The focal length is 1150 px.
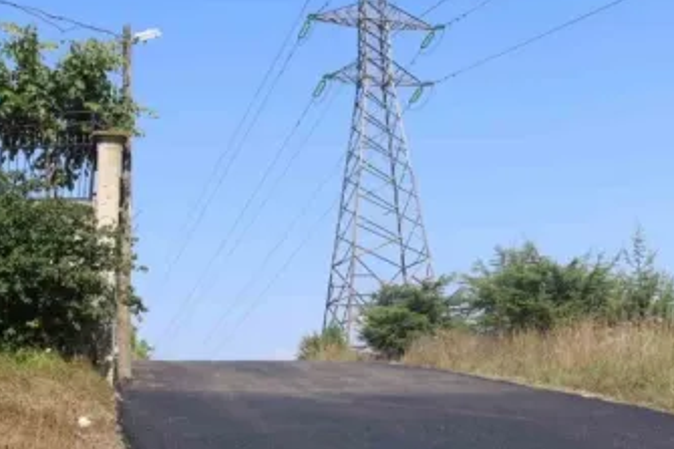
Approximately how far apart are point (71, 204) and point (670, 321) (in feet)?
37.2

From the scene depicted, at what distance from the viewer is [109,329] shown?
15.4m

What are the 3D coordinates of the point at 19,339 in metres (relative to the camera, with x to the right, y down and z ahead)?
(-3.65, 1.33, 13.46)

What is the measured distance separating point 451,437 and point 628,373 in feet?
21.1

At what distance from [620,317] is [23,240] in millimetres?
13637

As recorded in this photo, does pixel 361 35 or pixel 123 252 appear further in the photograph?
pixel 361 35

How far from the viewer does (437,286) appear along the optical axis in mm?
31358

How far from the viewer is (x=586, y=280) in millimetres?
24856

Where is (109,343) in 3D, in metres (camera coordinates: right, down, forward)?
(-3.03, 1.60, 15.52)

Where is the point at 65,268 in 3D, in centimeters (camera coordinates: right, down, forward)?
(-315, 53, 1363)

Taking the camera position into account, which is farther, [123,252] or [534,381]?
[534,381]

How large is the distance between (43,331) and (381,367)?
10473 mm

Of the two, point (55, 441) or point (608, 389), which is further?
point (608, 389)

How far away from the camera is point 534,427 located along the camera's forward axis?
11795 mm

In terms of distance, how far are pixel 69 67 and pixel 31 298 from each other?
599cm

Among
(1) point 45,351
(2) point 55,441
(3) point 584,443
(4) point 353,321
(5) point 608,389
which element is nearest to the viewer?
(2) point 55,441

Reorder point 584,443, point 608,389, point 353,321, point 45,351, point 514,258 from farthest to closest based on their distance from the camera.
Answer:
point 353,321 > point 514,258 > point 608,389 > point 45,351 > point 584,443

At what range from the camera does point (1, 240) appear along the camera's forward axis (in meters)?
13.3

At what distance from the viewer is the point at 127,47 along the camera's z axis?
23182mm

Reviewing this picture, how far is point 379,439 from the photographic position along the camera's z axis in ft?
34.7

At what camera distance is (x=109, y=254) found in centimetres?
1442

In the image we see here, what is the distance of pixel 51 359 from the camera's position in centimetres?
1341

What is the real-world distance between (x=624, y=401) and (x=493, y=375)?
554 cm
